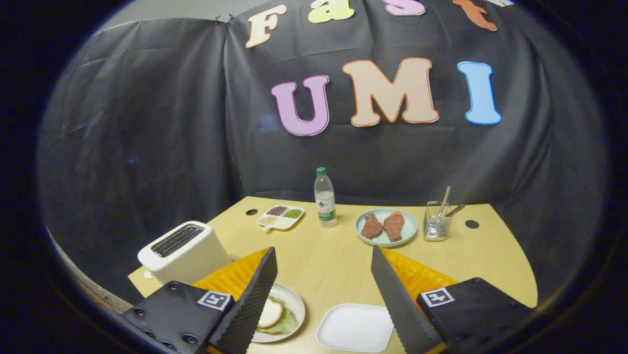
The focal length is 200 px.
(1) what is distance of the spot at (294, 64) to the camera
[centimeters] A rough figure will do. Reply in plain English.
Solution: Relative to the camera, the spot at (294, 64) sits at a depth of 72 cm.
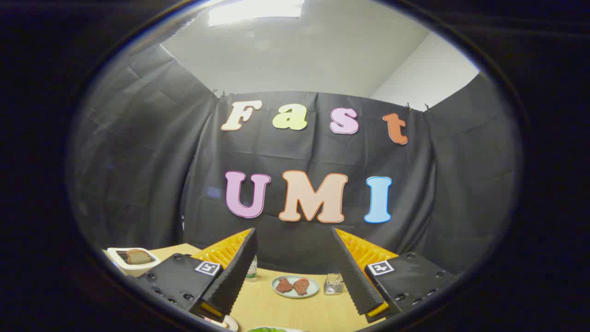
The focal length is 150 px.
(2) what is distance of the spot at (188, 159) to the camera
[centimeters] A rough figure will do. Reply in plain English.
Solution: Relative to the camera, the spot at (188, 159) sits at a depth of 87 cm.
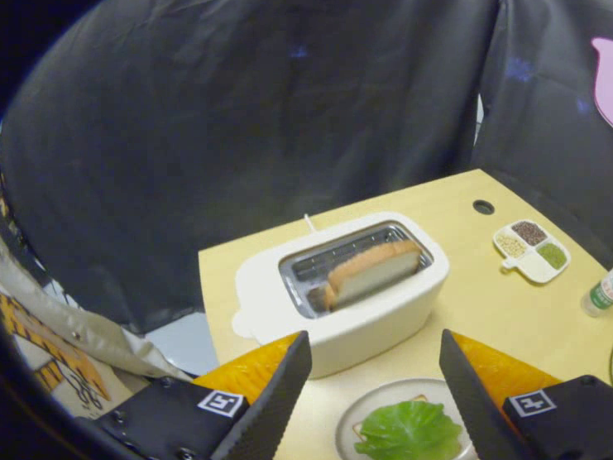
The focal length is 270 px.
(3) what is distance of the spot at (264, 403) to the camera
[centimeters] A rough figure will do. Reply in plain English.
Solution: Relative to the camera, the spot at (264, 403) sits at a depth of 8 cm.
